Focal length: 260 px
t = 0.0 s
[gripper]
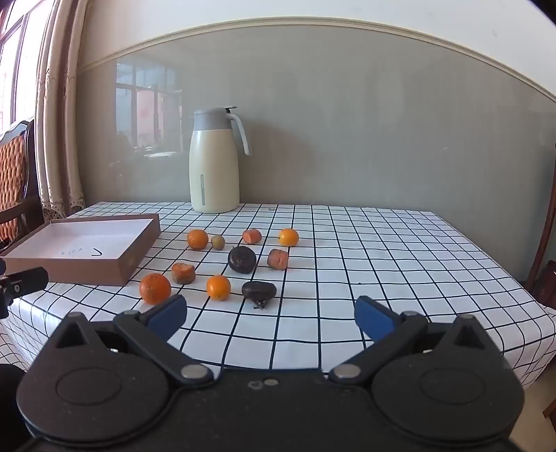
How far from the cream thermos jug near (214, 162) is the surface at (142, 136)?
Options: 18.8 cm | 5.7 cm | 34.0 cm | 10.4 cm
34.0 cm
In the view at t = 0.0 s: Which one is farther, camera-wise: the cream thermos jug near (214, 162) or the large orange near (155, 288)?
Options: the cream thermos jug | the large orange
the cream thermos jug
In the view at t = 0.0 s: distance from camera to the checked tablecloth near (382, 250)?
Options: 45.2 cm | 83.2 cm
45.2 cm
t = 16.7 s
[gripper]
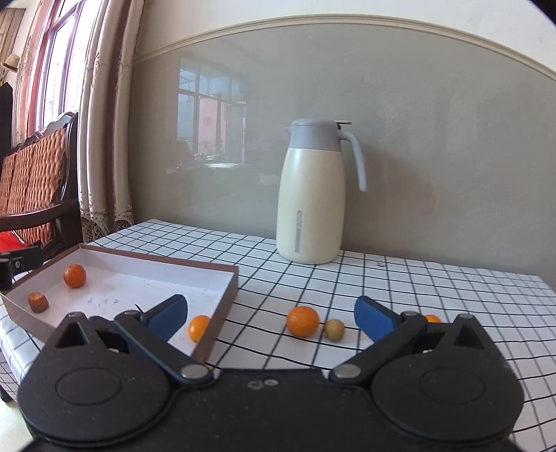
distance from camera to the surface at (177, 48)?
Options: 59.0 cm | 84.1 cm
59.0 cm
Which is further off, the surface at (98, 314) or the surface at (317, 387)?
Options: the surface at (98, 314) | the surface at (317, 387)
the surface at (98, 314)
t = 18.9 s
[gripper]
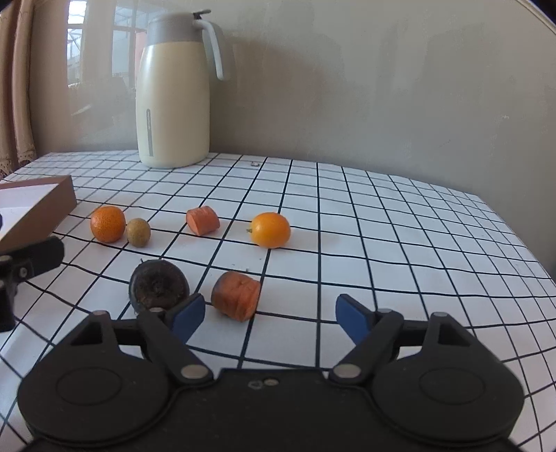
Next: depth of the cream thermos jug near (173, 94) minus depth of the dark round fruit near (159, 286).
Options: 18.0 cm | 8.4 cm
18.0 cm
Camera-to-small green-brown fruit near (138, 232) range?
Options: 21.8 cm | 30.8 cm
21.8 cm
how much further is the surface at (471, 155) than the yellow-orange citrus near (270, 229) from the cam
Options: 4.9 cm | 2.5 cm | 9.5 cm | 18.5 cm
18.5 cm
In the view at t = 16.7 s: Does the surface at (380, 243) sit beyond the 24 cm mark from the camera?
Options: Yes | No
Yes
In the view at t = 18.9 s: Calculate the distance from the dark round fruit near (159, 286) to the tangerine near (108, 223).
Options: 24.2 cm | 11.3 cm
11.3 cm
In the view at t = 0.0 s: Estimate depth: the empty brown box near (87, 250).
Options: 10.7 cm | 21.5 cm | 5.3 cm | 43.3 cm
43.3 cm
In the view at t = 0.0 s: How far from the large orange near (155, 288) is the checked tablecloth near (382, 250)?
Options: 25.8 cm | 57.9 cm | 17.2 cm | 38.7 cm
38.7 cm
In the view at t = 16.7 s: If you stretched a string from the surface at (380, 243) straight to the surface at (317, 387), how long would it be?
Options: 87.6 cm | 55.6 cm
55.6 cm
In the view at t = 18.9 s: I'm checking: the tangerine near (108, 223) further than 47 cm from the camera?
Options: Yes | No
No
